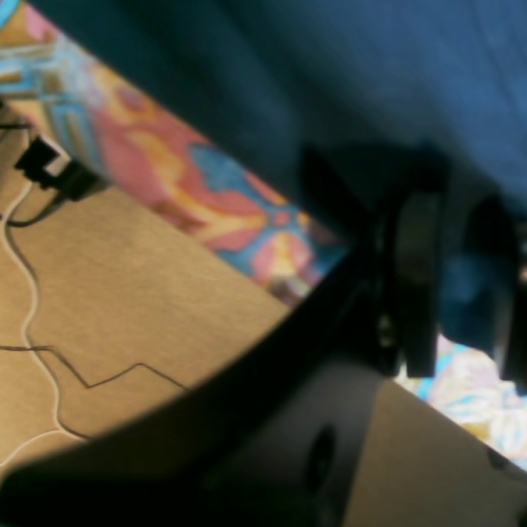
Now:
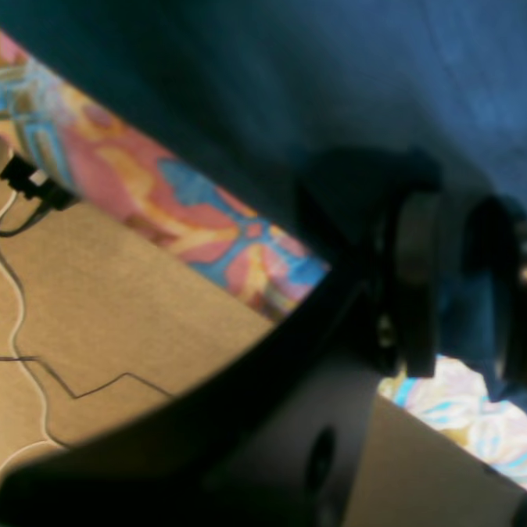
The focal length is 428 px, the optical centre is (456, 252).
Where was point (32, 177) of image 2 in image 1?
[48, 167]
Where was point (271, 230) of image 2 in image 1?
[299, 218]
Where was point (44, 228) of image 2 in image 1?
[60, 219]
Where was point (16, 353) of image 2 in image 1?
[29, 343]
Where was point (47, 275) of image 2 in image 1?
[60, 266]
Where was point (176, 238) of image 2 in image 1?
[204, 224]
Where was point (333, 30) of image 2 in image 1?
[371, 10]
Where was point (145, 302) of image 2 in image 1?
[157, 294]
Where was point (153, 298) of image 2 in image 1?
[165, 290]
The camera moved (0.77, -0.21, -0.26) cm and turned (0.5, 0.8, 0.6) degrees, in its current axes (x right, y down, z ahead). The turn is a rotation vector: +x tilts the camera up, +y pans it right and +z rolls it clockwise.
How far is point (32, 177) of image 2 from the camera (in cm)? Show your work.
Same point in image 1: (48, 167)
Lens distortion: too large to triangulate
Depth by eye ≈ 72.5 cm
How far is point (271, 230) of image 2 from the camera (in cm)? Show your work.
Same point in image 1: (299, 218)
Lens distortion: small
With the camera's turn undone = (299, 218) rotated by (-0.5, -0.8, -0.6) degrees = (292, 223)
Parallax in x = 292 - 271 = 21 px
Pixels from centre = 292 - 456 = -164 px
Depth = (focal length × move right - pixels from centre × move ahead) / parallax = (428 × 0.77 - (-164) × (-0.26)) / 21 = (329.56 - 42.64) / 21 = 286.92 / 21 = 13.7 cm
